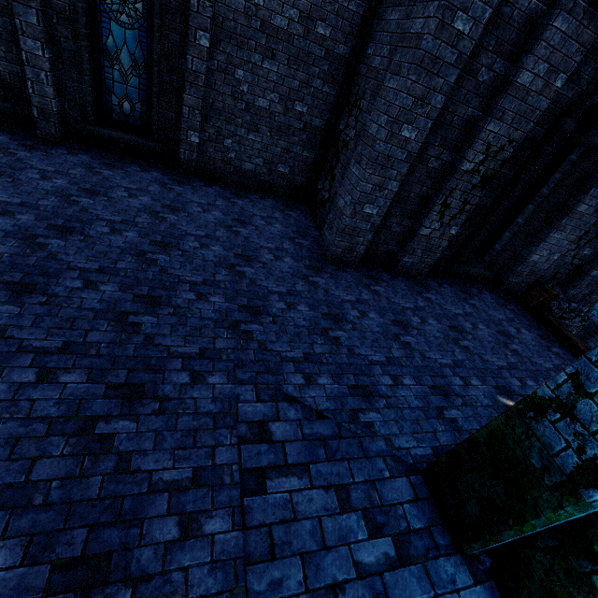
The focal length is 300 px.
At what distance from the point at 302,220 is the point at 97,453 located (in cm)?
679

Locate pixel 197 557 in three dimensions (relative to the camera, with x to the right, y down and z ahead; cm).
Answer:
(-83, 212, 246)

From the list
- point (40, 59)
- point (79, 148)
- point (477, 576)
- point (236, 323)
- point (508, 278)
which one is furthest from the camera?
point (508, 278)

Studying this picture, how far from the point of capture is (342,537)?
290cm

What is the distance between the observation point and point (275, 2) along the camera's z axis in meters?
6.21

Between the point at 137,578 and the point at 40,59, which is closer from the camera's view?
the point at 137,578

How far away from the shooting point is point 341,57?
7.05 meters

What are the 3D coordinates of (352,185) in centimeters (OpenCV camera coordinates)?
(109, -229, 604)

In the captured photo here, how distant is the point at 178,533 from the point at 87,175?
22.9 ft

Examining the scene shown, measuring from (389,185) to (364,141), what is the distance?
0.96m

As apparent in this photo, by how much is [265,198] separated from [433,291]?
5.19m

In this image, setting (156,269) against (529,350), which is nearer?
(156,269)

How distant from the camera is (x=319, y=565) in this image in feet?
8.79

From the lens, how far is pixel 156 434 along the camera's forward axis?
3047 mm

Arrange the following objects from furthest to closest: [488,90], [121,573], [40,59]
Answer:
[40,59] → [488,90] → [121,573]

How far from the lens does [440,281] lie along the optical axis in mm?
8109

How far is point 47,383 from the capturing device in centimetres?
307

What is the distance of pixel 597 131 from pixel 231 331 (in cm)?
853

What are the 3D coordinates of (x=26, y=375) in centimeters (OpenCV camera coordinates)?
(-280, 78, 307)

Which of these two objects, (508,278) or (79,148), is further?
(508,278)

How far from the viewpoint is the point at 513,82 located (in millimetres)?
5109

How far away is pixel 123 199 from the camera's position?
6141mm

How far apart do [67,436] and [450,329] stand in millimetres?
6554
